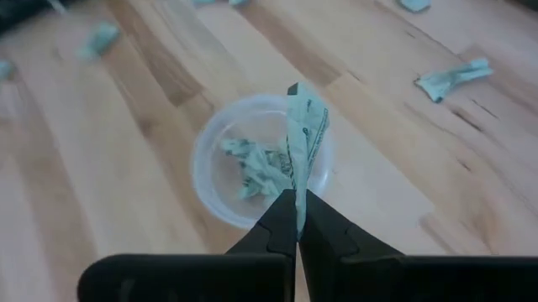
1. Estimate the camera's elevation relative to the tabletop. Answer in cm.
23.8 centimetres
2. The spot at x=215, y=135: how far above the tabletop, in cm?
4.7 centimetres
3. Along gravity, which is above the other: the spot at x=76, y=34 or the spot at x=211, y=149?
the spot at x=211, y=149
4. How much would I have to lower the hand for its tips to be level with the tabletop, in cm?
12.9 centimetres
